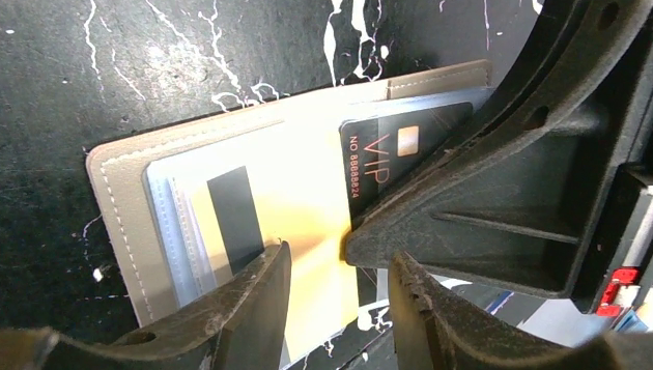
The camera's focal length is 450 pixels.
**Question:** Give the pixel coordinates of the card holder.
**Answer:** (x=117, y=199)

**Question:** The tan-orange card at (x=309, y=209) — depth?
**Answer:** Depth: 161 millimetres.

**Question:** How far is the surface at (x=595, y=104) from me, looking through this camera?
**Answer:** Approximately 131 millimetres.

**Question:** Point to the black vip card, then give the depth in millimeters.
**Answer:** (x=397, y=151), 176 millimetres

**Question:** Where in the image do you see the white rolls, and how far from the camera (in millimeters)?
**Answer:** I can't spot any white rolls.

